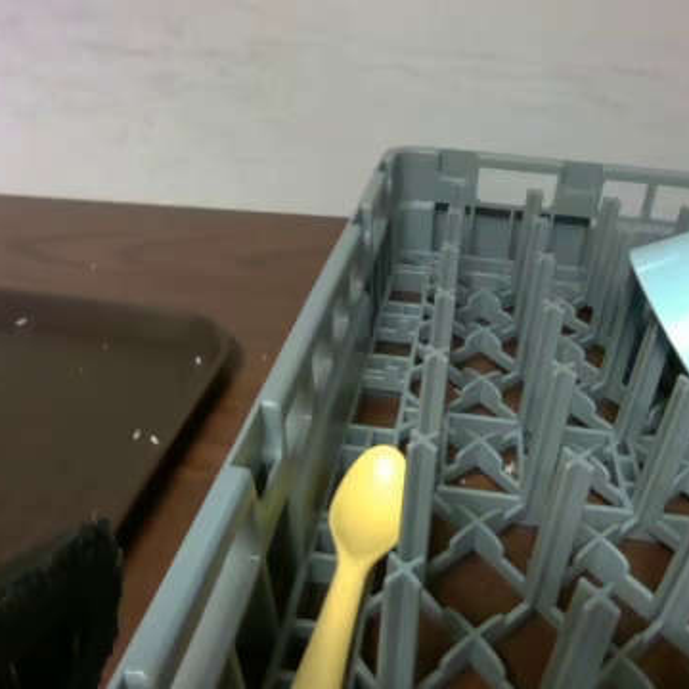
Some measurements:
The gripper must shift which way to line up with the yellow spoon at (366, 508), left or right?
Relative to the gripper, the yellow spoon at (366, 508) is on the left.
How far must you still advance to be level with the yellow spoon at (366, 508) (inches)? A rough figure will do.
The axial distance from the jaws to the yellow spoon at (366, 508) is 5 in.
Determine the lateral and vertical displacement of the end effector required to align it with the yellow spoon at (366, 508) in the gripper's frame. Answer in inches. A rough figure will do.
In gripper coordinates, pointing the fingers straight at the yellow spoon at (366, 508) calls for a shift of 1 in left and 4 in down.
